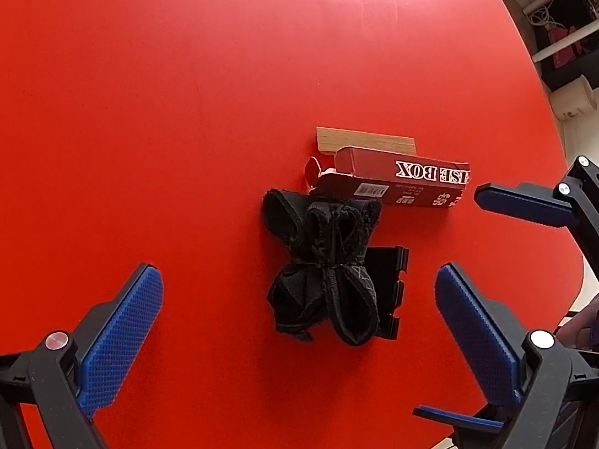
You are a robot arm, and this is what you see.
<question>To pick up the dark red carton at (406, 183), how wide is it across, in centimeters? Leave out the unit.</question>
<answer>2.5</answer>
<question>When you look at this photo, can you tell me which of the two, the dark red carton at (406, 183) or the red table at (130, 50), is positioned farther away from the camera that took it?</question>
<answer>dark red carton</answer>
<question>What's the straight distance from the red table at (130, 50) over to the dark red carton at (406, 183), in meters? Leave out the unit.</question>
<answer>0.143</answer>
